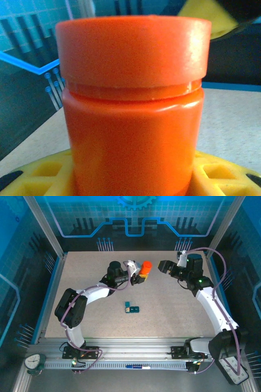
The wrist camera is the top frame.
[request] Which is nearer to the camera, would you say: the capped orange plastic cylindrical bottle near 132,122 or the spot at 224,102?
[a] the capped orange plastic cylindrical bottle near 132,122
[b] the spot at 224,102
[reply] [a]
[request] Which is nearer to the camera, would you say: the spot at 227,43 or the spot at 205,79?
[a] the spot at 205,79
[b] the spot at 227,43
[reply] [b]
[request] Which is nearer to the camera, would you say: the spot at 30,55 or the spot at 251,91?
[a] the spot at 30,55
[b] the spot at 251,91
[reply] [a]
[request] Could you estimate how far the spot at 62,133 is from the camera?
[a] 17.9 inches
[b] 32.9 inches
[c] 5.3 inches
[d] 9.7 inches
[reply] [a]
